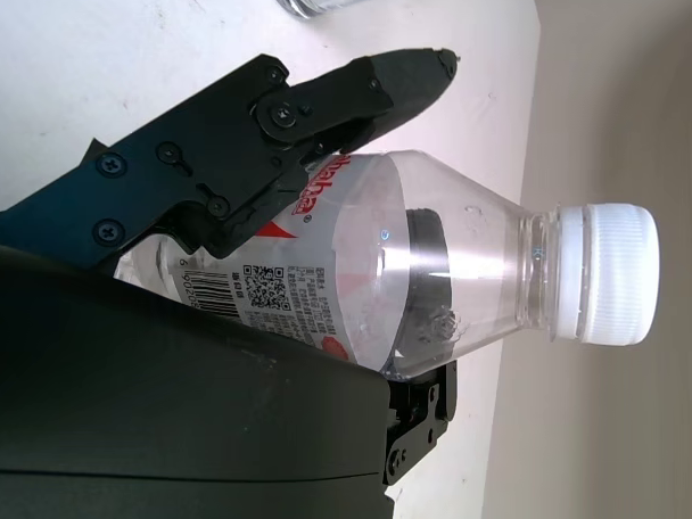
> Could you estimate how far the point at (118, 99) is from the camera?
18.2 centimetres
> Of the point at (223, 145) and the point at (204, 57), which is a longer way from the camera?
the point at (204, 57)
> Compared with the point at (146, 79), is the point at (249, 23) farther from the camera? Reply YES or NO.
YES
> What is the distance between the point at (204, 57) and the point at (153, 175), measured point to point?
16.8 centimetres
